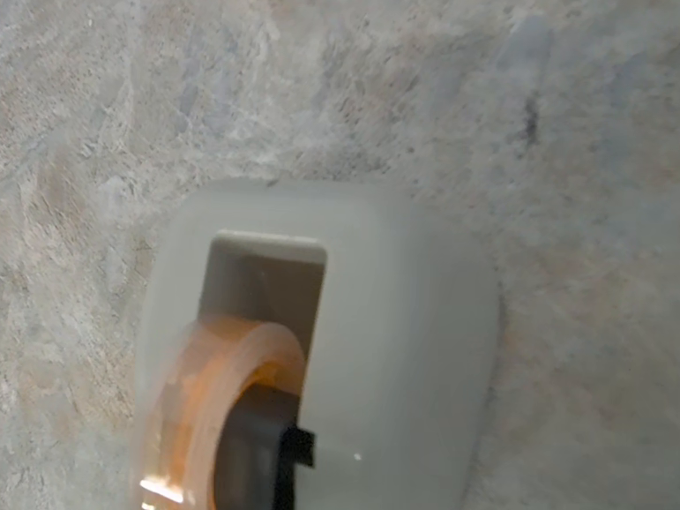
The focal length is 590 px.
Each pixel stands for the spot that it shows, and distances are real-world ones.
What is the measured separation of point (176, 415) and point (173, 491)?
1.1 cm

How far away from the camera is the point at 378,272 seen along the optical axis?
97mm

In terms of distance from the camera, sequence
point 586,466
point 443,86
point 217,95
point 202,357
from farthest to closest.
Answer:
point 217,95 > point 443,86 > point 586,466 > point 202,357

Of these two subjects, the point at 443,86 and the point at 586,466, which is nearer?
the point at 586,466

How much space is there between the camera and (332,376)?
0.313ft

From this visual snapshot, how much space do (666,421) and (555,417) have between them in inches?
0.67

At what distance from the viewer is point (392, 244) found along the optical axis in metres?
0.099

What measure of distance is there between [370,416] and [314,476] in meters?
0.013

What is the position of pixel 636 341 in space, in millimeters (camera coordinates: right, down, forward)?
(52, 16, 130)

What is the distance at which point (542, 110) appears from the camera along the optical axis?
0.143 meters

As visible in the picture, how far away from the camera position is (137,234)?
6.97 inches

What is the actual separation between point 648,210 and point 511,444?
4.8cm

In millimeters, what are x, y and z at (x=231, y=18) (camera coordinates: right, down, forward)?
(-33, -63, 176)

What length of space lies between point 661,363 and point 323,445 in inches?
2.68

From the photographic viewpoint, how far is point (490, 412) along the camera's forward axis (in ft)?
0.442

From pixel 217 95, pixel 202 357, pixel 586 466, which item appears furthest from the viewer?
pixel 217 95

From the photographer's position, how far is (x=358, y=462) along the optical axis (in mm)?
94

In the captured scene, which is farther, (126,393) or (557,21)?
(126,393)

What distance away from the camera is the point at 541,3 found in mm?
147

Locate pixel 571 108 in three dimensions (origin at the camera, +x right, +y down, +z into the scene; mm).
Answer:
(43, -26, 141)

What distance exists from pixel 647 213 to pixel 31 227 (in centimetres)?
17.5

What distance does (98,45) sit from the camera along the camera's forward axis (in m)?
0.195

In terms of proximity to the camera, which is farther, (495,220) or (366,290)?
(495,220)
